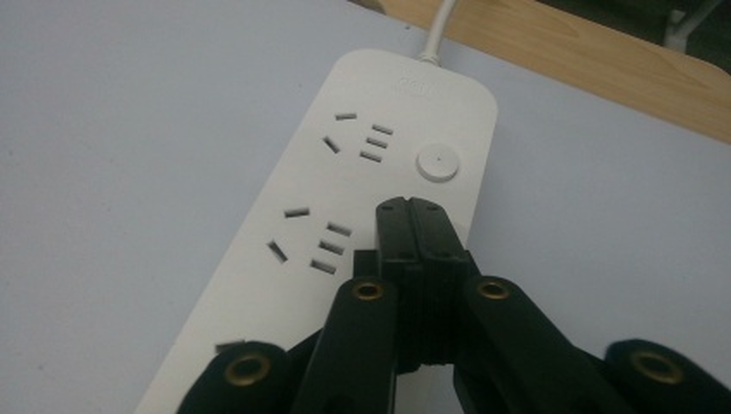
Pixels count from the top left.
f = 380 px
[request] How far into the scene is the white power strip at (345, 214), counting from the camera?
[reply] 11.5 centimeters
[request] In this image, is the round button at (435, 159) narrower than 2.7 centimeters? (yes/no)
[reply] yes
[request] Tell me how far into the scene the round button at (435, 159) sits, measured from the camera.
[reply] 12.5 centimeters
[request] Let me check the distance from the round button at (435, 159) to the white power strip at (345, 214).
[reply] 3.6 centimeters
